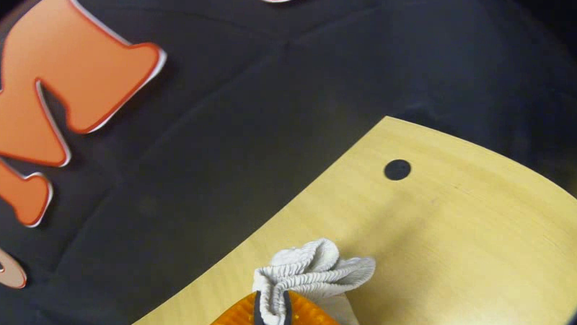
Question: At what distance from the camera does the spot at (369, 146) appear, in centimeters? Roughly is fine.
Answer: Around 56 centimeters.

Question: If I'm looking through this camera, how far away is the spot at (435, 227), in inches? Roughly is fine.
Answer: 12 inches.

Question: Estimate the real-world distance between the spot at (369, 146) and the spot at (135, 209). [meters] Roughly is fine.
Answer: It comes to 0.55 meters.

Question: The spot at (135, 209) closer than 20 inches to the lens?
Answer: yep

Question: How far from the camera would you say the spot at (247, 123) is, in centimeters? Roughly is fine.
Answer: I'd say 41 centimeters.

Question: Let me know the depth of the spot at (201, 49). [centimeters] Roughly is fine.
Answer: It's about 31 centimeters away.

